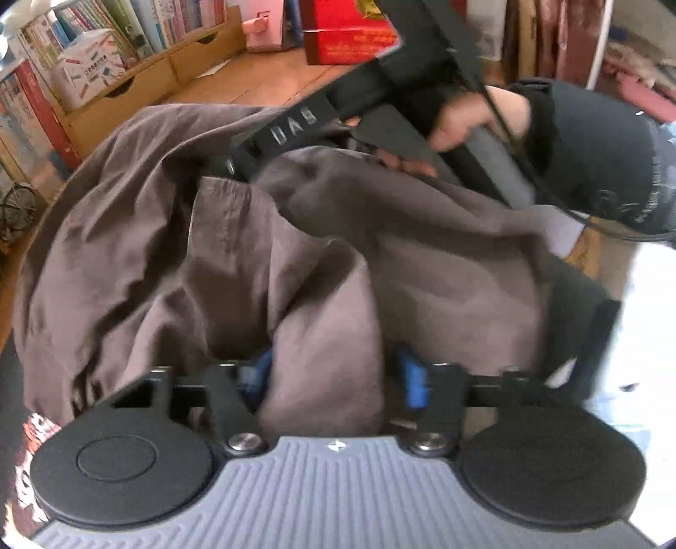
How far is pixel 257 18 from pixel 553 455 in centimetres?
76.0

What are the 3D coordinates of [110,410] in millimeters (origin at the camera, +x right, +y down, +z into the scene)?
(-59, 35, 60)

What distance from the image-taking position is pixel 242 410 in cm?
7.3

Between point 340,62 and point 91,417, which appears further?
point 340,62

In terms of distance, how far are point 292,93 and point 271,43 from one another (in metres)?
0.298

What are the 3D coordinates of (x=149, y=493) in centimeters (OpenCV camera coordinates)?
(-3.4, 3.9, 3.9)

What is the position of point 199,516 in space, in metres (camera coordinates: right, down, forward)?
(-0.024, 0.040, 0.038)

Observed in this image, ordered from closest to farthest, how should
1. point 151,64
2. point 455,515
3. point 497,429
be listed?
point 455,515 → point 497,429 → point 151,64

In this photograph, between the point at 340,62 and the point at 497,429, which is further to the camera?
the point at 340,62

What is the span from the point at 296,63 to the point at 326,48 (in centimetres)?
7.3

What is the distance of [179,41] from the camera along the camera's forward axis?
1.463 feet

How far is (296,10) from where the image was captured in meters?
0.476

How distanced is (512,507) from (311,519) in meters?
0.034

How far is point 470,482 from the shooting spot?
4.6 cm

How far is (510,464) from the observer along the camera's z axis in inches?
1.88

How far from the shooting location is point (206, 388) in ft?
0.273

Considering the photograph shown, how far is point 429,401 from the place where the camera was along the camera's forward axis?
0.078 m

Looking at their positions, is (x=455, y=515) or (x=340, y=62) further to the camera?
(x=340, y=62)

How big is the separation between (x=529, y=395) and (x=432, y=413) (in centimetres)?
3.4

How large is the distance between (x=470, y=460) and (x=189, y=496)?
5.4 cm

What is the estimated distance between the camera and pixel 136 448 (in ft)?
0.164

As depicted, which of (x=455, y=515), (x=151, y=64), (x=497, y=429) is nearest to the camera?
(x=455, y=515)

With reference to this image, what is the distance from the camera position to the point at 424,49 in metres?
0.121
